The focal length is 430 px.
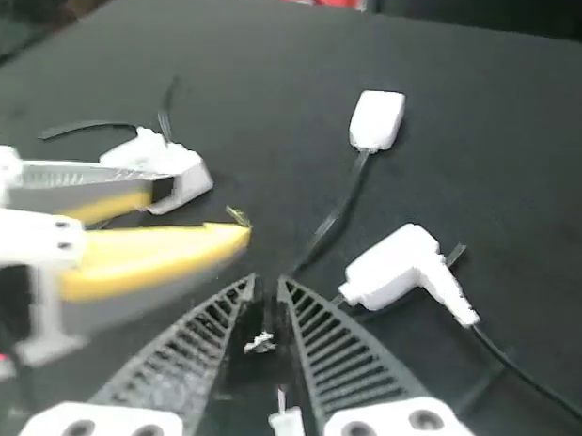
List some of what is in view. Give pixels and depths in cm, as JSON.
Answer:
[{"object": "small white plug", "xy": [285, 427], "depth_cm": 21.3}, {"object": "white socket", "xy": [377, 118], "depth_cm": 31.1}]

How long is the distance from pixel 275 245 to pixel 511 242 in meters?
0.140

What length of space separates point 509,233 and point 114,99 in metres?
0.354

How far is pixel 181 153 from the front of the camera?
31.3cm

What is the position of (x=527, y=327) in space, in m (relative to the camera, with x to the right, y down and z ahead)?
(0.121, 0.056, 0.220)

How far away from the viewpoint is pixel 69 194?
16.9 centimetres

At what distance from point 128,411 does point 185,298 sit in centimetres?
19.5

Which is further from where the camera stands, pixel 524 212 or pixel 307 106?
pixel 307 106

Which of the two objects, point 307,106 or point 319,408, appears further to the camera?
point 307,106

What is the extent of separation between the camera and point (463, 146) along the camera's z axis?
0.297m

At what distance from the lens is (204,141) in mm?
347

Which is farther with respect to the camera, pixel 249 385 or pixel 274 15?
pixel 274 15

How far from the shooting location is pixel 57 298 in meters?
0.122

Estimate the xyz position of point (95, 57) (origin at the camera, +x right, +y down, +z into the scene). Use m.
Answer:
(-0.209, -0.171, 0.455)

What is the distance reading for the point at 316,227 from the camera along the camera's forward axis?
0.278m

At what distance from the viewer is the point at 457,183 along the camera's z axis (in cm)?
27.9

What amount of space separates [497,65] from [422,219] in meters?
0.161

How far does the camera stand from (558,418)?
7.69 inches
